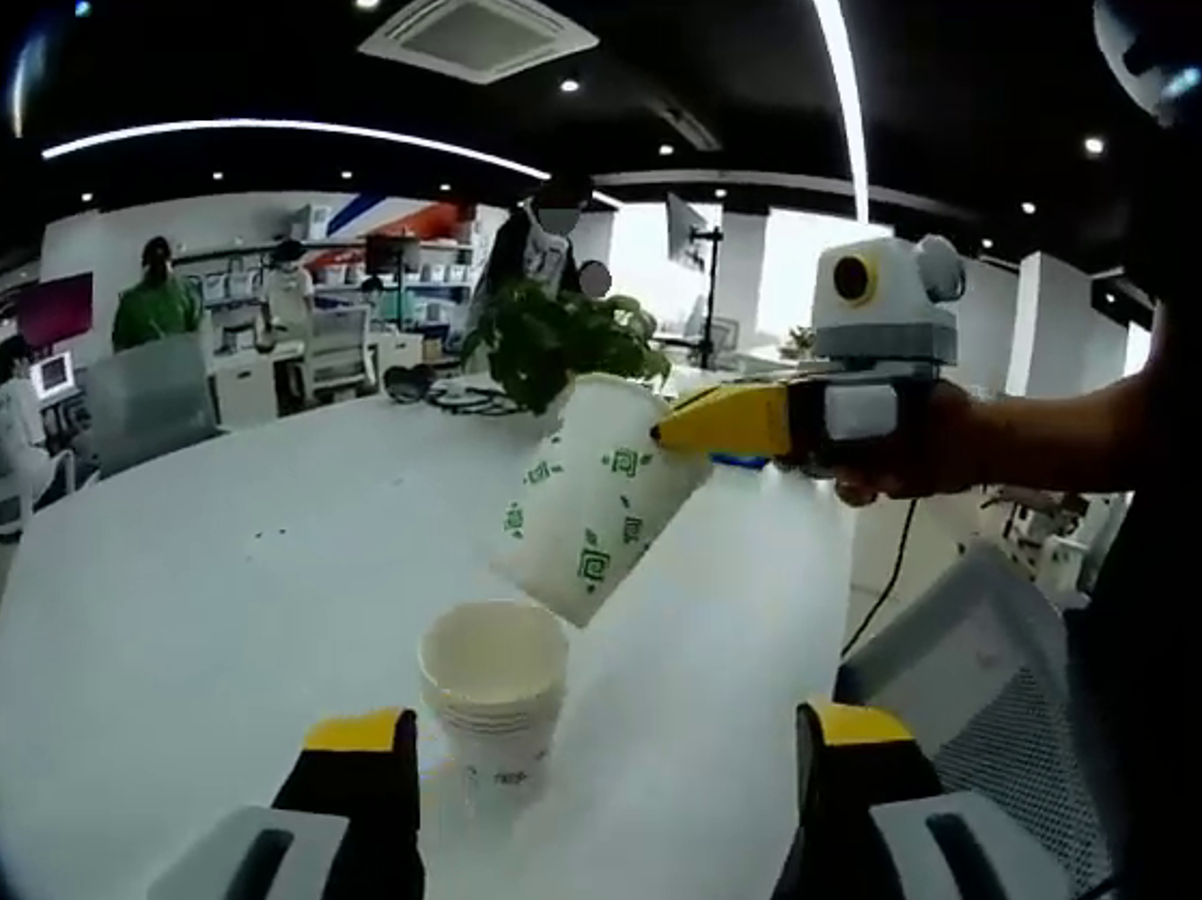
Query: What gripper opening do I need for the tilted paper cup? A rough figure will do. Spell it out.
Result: Fifty-seven millimetres
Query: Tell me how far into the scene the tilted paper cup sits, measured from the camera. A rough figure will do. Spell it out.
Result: One hundred fifty-nine millimetres
